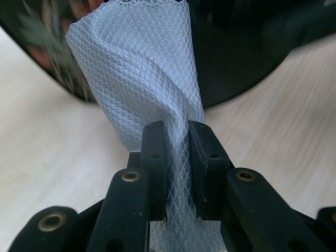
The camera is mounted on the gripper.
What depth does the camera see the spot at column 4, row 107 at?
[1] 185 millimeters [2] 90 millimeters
1
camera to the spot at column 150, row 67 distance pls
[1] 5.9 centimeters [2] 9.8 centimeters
2
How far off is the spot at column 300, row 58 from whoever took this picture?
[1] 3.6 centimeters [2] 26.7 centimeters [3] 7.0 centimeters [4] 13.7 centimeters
2
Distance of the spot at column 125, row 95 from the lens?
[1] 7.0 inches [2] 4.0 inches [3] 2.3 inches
2
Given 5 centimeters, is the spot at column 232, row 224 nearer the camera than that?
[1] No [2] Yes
1
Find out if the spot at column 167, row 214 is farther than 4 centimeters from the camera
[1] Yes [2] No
1
